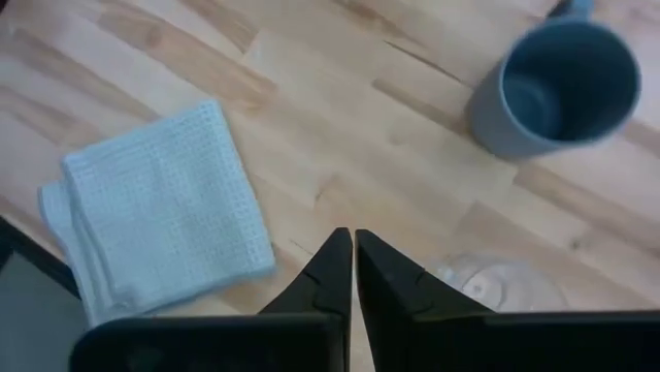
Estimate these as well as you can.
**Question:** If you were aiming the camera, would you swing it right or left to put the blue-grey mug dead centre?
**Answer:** right

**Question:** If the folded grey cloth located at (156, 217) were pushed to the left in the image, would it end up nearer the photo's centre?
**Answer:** no

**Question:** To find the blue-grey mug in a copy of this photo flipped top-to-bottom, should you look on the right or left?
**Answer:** right

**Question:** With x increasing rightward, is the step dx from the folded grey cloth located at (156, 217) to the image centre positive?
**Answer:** yes

